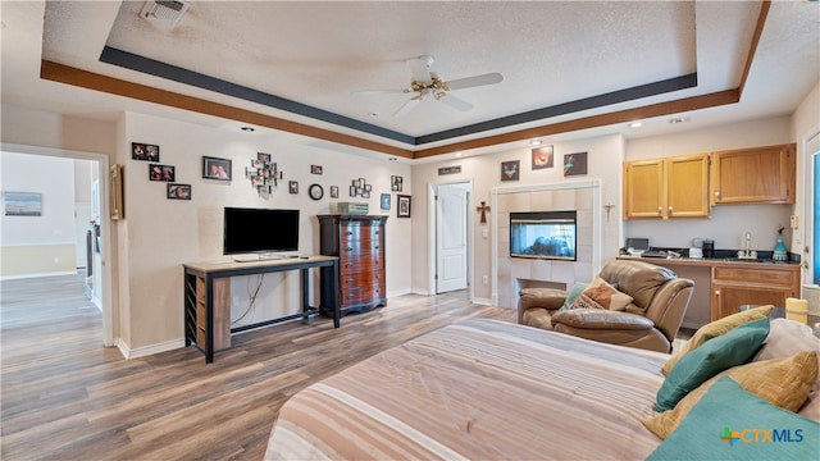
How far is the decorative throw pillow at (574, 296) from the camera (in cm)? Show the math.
Endpoints: (582, 282), (561, 309)
Physical size ≈ 31.3 cm
Apparent size = √((582 − 561)² + (309 − 282)²) = 34 px
Focal length ≈ 350 px
Depth = focal length × physical size ÷ apparent size = 350 × 31.3 ÷ 34 = 322.2 cm
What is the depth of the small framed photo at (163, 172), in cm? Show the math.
Endpoints: (148, 172), (175, 174)
Physical size ≈ 27.5 cm
Apparent size = √((175 − 148)² + (174 − 172)²) = 27 px
Depth = focal length × physical size ÷ apparent size = 350 × 27.5 ÷ 27 = 356.5 cm
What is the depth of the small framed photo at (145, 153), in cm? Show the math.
Endpoints: (131, 150), (159, 153)
Physical size ≈ 28.5 cm
Apparent size = √((159 − 131)² + (153 − 150)²) = 28 px
Depth = focal length × physical size ÷ apparent size = 350 × 28.5 ÷ 28 = 356.2 cm
